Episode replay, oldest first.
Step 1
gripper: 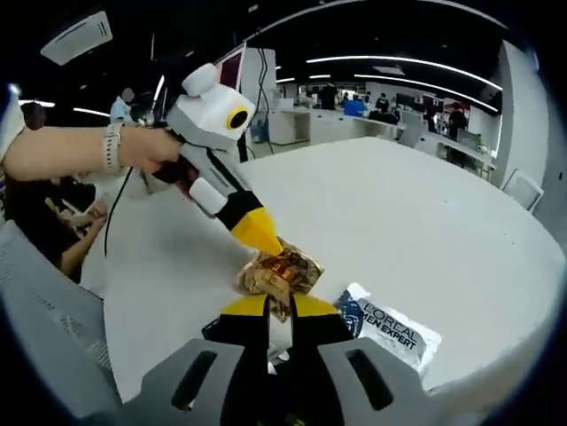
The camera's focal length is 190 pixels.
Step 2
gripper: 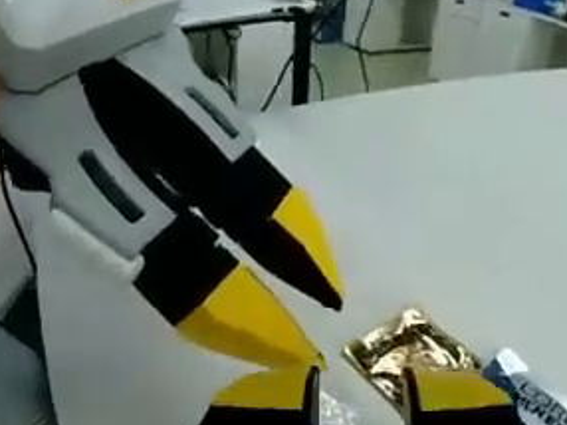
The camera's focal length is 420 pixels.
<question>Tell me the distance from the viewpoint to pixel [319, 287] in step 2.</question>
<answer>Pixel [319, 287] in step 2 has a depth from the camera of 15.8 cm.</answer>
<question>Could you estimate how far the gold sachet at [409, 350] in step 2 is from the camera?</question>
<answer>The z-distance from the camera to the gold sachet at [409, 350] in step 2 is 24.4 cm.</answer>
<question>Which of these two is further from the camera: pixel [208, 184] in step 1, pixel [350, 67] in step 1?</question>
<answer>Between pixel [350, 67] in step 1 and pixel [208, 184] in step 1, the one that lies farther from the camera is pixel [350, 67] in step 1.</answer>
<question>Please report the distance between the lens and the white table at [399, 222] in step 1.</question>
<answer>The photo places the white table at [399, 222] in step 1 at a depth of 25.4 cm.</answer>
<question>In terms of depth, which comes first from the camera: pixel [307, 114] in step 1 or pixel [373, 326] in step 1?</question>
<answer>Weighing pixel [307, 114] in step 1 against pixel [373, 326] in step 1 for camera distance, the nearer is pixel [373, 326] in step 1.</answer>
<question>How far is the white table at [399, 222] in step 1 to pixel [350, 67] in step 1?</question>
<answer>The white table at [399, 222] in step 1 and pixel [350, 67] in step 1 are 607.7 cm apart.</answer>
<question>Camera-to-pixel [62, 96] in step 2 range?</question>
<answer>From the lens, pixel [62, 96] in step 2 is about 11.4 cm away.</answer>
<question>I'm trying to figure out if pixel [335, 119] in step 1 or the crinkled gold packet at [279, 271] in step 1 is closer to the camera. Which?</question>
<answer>For pixel [335, 119] in step 1 versus the crinkled gold packet at [279, 271] in step 1, closer to the camera is the crinkled gold packet at [279, 271] in step 1.</answer>
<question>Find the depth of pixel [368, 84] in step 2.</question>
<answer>Looking through the camera, pixel [368, 84] in step 2 is about 276.0 cm away.</answer>
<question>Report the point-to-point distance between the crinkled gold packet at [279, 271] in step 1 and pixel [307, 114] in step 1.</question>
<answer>Straight-line distance, the crinkled gold packet at [279, 271] in step 1 to pixel [307, 114] in step 1: 374.3 cm.</answer>
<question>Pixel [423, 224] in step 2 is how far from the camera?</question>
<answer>Pixel [423, 224] in step 2 lies at roughly 34.8 cm from the camera.</answer>
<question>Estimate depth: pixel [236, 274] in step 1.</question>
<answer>The distance from the camera to pixel [236, 274] in step 1 comes out to 19.1 cm.</answer>
